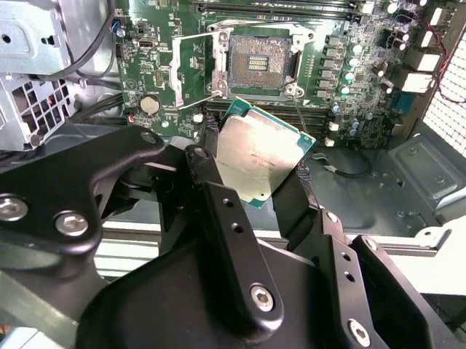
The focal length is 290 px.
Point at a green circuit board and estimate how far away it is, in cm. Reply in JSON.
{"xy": [345, 34], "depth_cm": 27.0}
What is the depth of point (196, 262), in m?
0.073
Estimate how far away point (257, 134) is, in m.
0.138
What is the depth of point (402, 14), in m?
0.253
